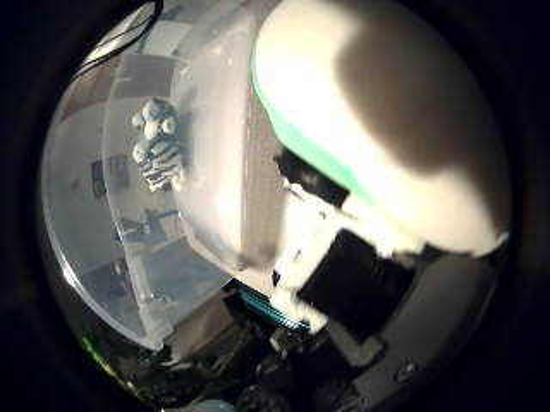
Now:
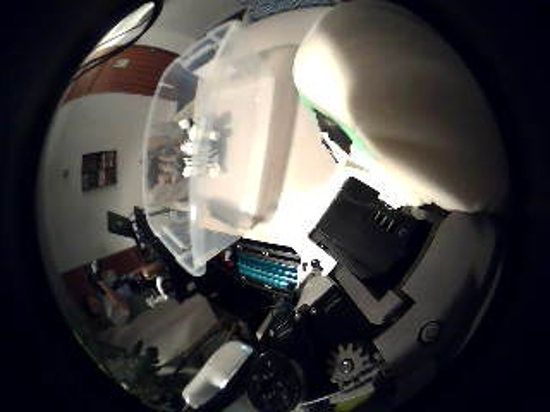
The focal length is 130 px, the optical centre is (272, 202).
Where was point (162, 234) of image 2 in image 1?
[133, 269]
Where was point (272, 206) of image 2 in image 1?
[267, 251]
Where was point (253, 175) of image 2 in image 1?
[228, 189]
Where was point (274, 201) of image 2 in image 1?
[268, 242]
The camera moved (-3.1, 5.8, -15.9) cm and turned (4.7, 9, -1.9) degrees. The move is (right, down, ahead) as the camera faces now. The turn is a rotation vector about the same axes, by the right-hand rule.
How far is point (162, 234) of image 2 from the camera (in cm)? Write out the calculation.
In image 1: (133, 269)
Lens distortion: too large to triangulate
Estimated depth ~ 25.7 cm
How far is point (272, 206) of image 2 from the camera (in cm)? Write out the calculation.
In image 1: (267, 251)
Lens distortion: small
Corrected for the turn = (267, 251) rotated by (-4.7, -9, 1.9) degrees = (244, 264)
Disparity in y = 264 - 206 = 58 px
Pixels from centre = 264 - 202 = 62 px
Depth = (focal length * move down - pixels from centre * move ahead) / disparity = (130 * 5.8 - 62 * (-15.9)) / 58 = (754 - (-985.8)) / 58 = 1739.8 / 58 = 30.0 cm
